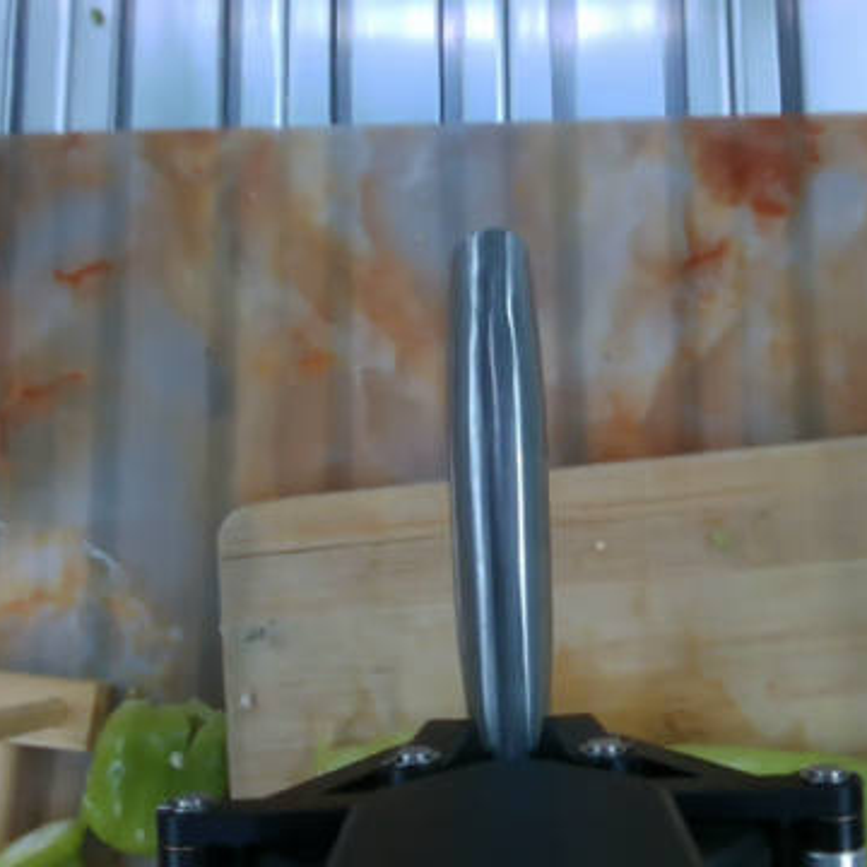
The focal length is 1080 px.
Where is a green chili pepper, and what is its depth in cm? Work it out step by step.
Pixel: (150, 730)
Edges: (94, 749), (174, 782)
Size in pixels = √((174 - 94)² + (782 - 749)²) = 87 px
Actual size ≈ 2.7 cm
Distance = focal length × actual size / size in pixels = 1080 × 2.7 / 87 = 33.5 cm
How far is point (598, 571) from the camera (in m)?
0.347
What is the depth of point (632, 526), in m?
0.349
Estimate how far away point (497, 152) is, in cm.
38.8
